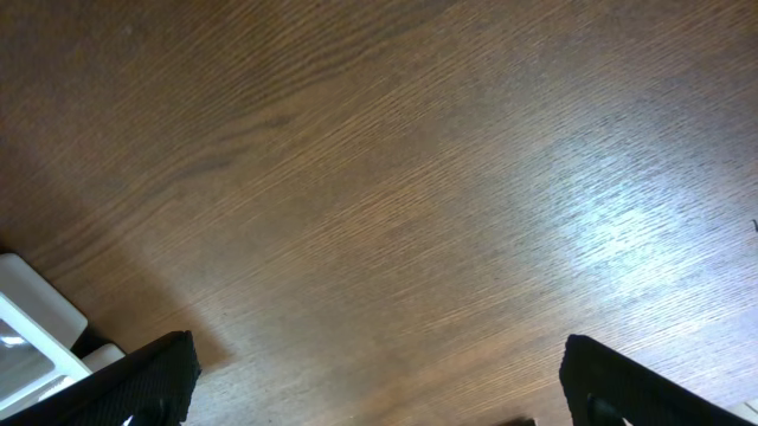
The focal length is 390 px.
> Locate a bright sheen and estimate the distance from the camera (centimeters).
<627, 225>, 25.5 cm
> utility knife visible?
no
